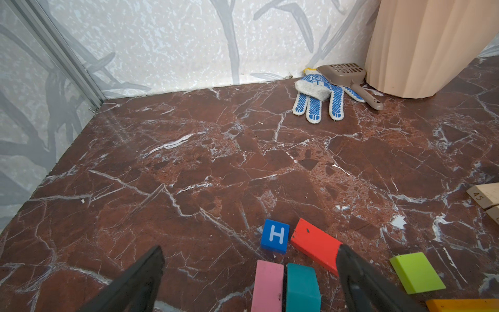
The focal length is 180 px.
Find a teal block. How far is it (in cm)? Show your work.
Position in the image: (302, 286)
Edges: (286, 287), (318, 287)
Size in the image = 318 - 286 = 32 px
Real size ≈ 3.2 cm
Distance from the camera = focal length * real size / size in the image = 180 * 3.2 / 32 = 18.0 cm
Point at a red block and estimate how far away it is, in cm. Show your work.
Position in the image: (314, 243)
Edges: (311, 258), (328, 234)
Size in the image = sqrt((328 - 311)^2 + (258 - 234)^2) = 29 px
Real size ≈ 3.2 cm
Distance from the camera = focal length * real size / size in the image = 180 * 3.2 / 29 = 19.9 cm
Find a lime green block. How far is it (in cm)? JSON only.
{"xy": [416, 272], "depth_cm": 17.6}
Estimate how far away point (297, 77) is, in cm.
46.9
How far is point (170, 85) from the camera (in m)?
0.501
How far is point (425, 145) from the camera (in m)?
0.295
